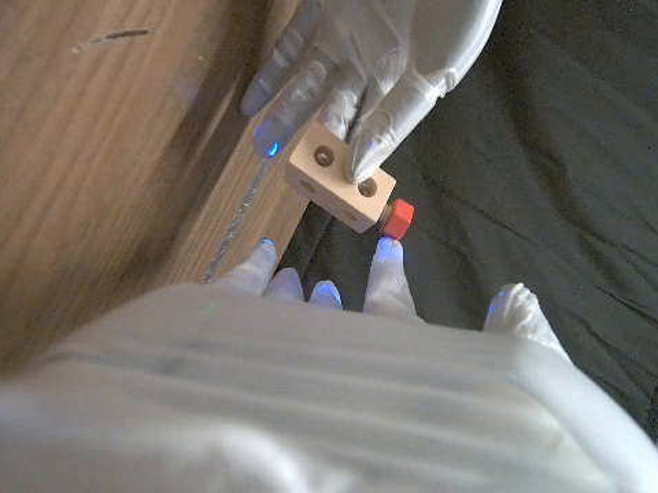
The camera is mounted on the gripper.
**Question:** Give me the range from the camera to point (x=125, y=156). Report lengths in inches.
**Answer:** 7.1 inches

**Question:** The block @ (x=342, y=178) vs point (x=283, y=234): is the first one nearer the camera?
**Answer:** yes

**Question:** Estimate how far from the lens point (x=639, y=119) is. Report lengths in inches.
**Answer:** 24.2 inches

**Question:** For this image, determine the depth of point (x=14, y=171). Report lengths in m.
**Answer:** 0.136 meters

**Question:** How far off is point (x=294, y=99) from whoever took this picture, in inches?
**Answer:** 8.5 inches

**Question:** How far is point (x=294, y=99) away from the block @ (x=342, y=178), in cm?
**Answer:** 7.5 centimeters

